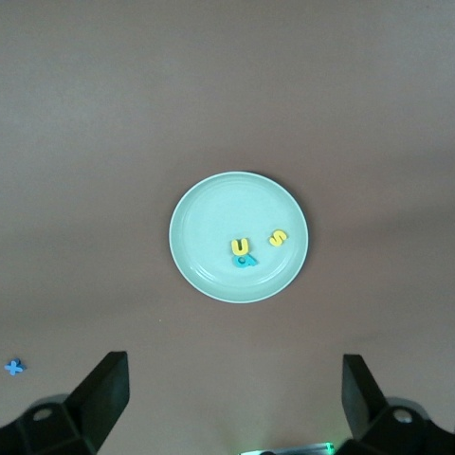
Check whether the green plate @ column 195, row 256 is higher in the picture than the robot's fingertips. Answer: Yes.
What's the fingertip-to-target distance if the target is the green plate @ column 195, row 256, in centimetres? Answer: Estimated at 39.6 centimetres.
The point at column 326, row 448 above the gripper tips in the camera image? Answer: No.
